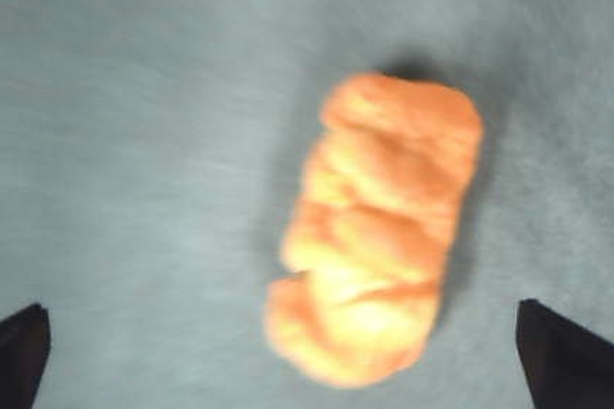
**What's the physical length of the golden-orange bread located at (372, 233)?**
0.109 m

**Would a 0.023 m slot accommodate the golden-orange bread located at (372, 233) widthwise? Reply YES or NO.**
NO

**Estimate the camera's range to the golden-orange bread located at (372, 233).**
0.215 m

